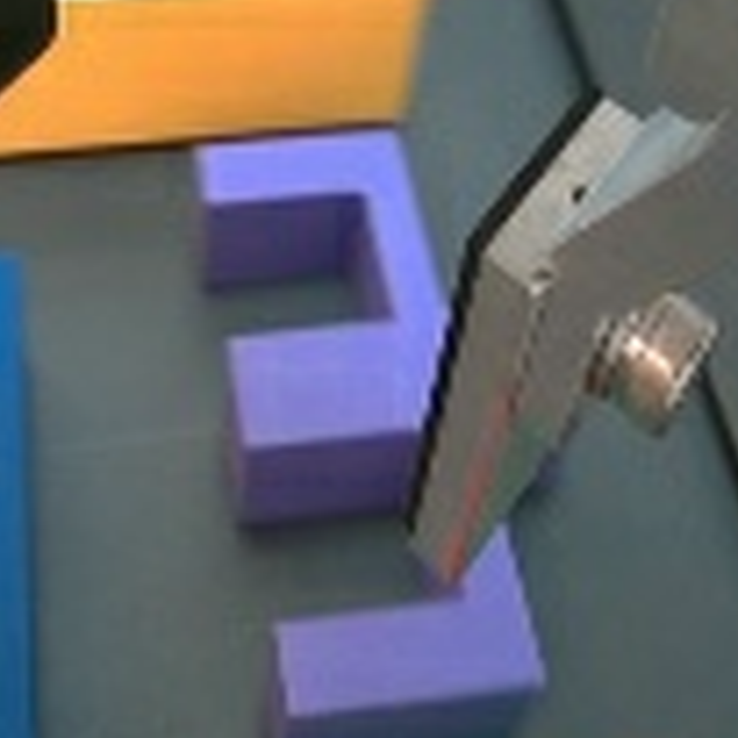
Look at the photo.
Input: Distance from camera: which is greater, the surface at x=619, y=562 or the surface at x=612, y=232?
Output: surface at x=619, y=562
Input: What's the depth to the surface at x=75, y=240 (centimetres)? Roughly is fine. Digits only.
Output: 38
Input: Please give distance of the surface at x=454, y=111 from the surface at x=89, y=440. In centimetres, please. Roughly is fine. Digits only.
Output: 18
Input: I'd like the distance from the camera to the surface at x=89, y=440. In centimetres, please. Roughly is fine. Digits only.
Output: 34
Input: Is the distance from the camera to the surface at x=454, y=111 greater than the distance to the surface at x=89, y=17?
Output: yes
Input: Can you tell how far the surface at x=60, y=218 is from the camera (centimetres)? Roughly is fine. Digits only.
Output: 39
